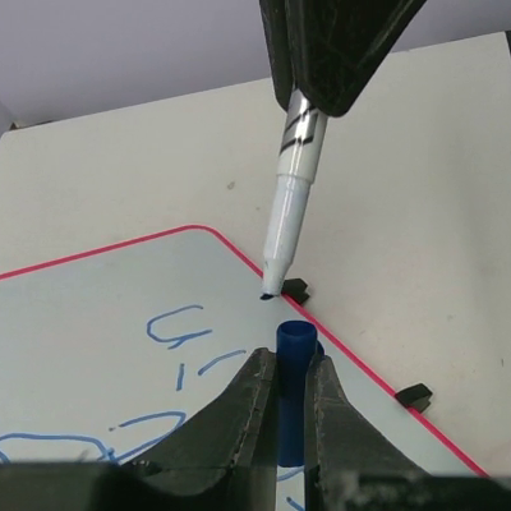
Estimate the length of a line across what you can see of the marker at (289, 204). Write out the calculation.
Physical size ≈ 4.8 cm
Opposite edges: (271, 296), (310, 102)
Size in pixels = √((310 − 271)² + (296 − 102)²) = 198 px
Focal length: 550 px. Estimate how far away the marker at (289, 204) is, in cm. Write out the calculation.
Distance = focal length × physical size ÷ size in pixels = 550 × 4.8 ÷ 198 = 13.3 cm
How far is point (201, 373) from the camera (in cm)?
40.0
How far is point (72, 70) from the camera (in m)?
0.760
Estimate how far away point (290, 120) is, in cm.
13.4
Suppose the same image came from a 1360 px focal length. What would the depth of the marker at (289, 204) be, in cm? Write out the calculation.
Distance = focal length × physical size ÷ size in pixels = 1360 × 4.8 ÷ 198 = 33.0 cm
